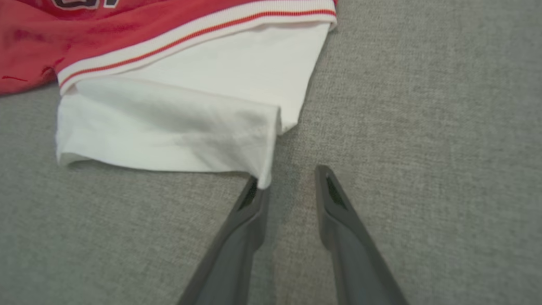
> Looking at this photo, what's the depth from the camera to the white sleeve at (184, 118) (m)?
0.108 metres.
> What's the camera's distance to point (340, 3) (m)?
0.143 metres.
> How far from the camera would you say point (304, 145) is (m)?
0.105 metres.
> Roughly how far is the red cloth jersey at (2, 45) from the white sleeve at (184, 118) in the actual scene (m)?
0.198 metres.
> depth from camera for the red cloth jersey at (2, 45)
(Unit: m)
0.190 metres.
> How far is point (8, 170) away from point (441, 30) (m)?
0.244 metres.
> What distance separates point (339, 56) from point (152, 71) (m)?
0.099 metres.
